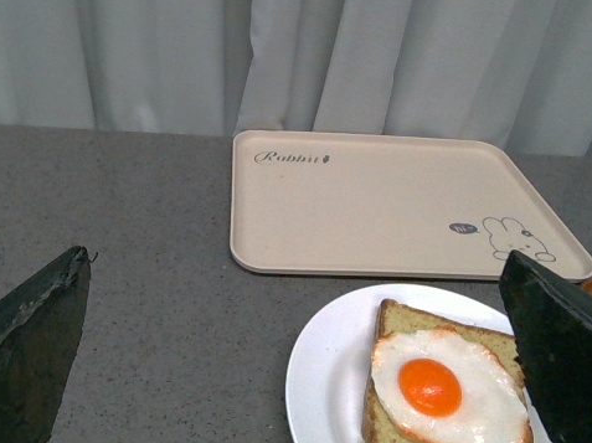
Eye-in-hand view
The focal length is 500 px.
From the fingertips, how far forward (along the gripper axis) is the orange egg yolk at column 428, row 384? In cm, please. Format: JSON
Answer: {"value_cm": 14.9}
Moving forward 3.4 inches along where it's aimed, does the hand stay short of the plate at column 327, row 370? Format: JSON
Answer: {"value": true}
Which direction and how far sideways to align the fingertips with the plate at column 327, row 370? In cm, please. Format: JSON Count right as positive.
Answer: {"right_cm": 5.3}
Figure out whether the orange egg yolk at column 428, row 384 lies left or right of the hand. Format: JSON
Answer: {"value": "right"}
